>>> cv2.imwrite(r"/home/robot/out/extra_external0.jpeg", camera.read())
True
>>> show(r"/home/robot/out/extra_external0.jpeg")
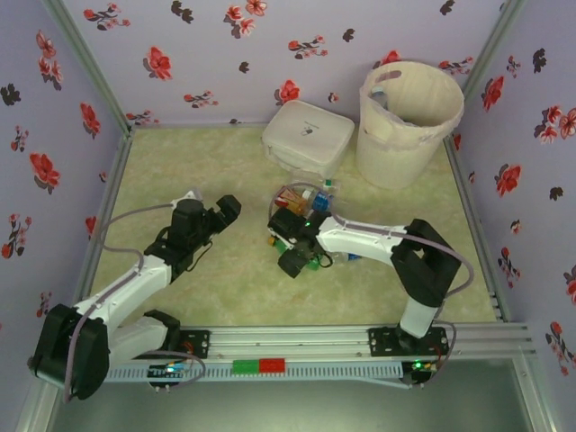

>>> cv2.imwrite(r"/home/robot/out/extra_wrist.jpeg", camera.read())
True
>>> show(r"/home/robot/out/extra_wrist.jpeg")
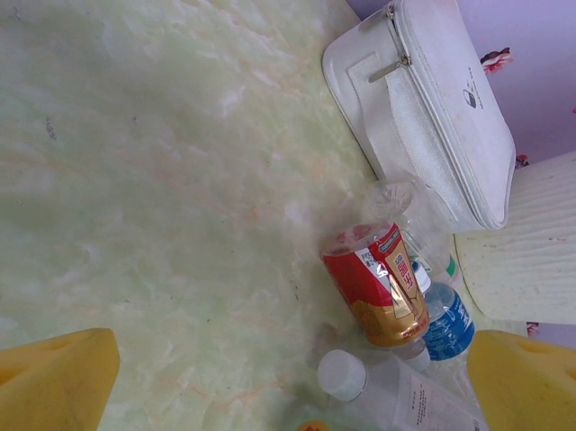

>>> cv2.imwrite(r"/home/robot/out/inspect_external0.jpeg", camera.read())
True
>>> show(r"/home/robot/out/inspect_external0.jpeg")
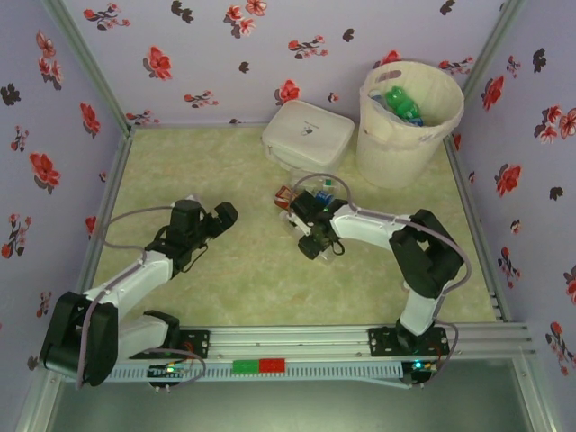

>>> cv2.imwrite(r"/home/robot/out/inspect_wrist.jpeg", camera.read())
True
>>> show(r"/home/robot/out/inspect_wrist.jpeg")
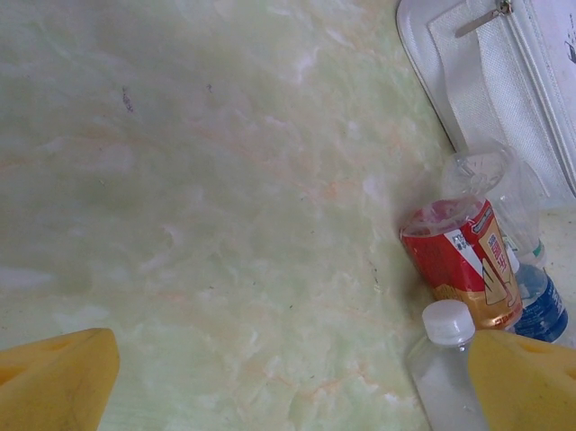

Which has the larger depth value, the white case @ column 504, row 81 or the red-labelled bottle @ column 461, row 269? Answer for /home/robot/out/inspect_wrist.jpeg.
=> the white case
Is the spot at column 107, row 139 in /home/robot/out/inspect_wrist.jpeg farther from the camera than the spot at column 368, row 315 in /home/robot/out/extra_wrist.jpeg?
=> no
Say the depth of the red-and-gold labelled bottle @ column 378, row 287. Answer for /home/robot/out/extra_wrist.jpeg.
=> 26.8 cm
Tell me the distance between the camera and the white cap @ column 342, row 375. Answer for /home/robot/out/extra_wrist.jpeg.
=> 23.4 cm
